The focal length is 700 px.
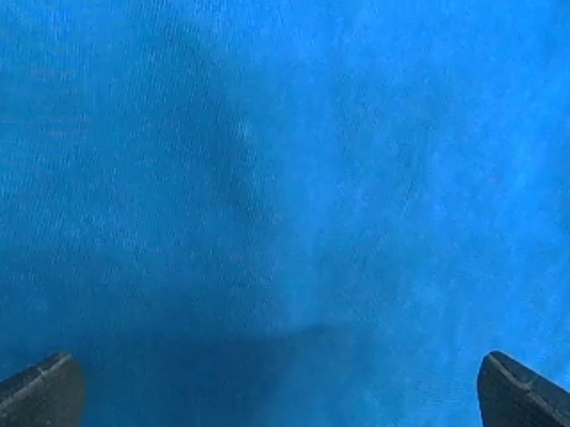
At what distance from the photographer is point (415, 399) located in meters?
0.18

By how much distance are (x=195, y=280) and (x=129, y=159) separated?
0.101 ft

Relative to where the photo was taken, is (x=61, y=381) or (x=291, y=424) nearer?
(x=61, y=381)

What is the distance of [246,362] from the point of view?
166 millimetres

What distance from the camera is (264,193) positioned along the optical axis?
16.3 cm

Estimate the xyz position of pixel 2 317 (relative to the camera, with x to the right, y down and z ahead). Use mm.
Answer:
(-60, 22, 148)

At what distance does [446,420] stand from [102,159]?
11.2cm

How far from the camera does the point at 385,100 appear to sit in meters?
0.17

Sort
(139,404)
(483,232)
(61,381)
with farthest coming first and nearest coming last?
(483,232) > (139,404) > (61,381)

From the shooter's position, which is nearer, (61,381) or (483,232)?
(61,381)

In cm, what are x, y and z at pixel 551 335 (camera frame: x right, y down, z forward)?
(7.5, 3.5, 19.3)

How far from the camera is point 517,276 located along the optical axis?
0.615 feet

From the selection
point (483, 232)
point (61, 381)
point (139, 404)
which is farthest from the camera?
point (483, 232)

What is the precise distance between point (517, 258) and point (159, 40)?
10.8 cm

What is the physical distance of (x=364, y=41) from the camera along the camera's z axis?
167mm

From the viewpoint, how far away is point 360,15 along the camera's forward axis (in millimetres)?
166

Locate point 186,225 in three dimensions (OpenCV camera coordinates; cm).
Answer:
(-2.2, 0.3, 15.9)

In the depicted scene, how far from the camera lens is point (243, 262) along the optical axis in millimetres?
163

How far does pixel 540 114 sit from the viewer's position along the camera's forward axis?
18.3 cm

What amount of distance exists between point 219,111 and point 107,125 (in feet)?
0.08

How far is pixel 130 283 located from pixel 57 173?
1.11 inches

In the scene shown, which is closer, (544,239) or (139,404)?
(139,404)

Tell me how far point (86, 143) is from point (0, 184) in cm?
1.9
